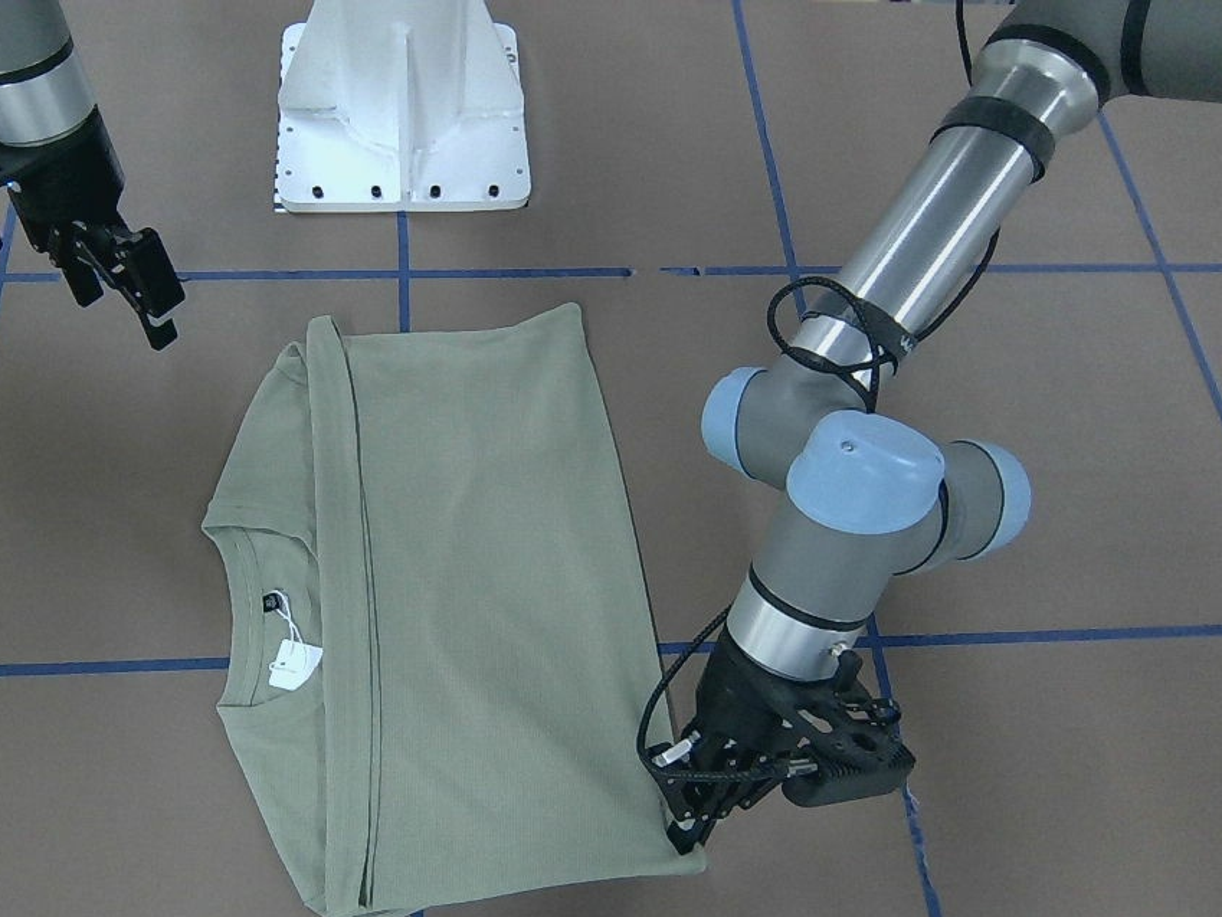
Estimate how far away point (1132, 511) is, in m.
0.926
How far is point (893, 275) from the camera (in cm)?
70.0
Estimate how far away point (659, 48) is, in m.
1.147
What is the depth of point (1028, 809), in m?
0.804
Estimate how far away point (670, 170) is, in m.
1.071
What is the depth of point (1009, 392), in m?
0.970
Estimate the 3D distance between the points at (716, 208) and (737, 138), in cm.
10.1
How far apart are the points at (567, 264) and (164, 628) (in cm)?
53.1
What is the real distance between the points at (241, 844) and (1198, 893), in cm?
74.9
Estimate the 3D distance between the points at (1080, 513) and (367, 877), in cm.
72.0
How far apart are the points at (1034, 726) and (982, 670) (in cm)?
6.0
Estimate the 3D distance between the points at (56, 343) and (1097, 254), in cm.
107.4
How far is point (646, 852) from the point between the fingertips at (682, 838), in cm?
6.0
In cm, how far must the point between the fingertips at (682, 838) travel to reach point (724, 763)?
10.2
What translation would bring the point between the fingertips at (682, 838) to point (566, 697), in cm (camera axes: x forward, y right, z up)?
9.1, -7.7, 8.7
